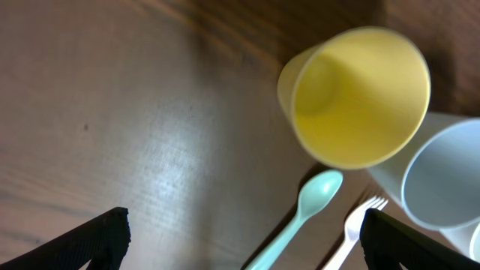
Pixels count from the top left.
**Question:** Which of the yellow cup @ [354, 86] or the fork @ [377, 202] would a wiper moving upward from the image's bottom border reach sooner?
**Answer:** The fork

**Question:** To push the fork @ [377, 202] off the nearer of the photo's left and right edges, which side of it do I poke, right or left?
**Answer:** Left

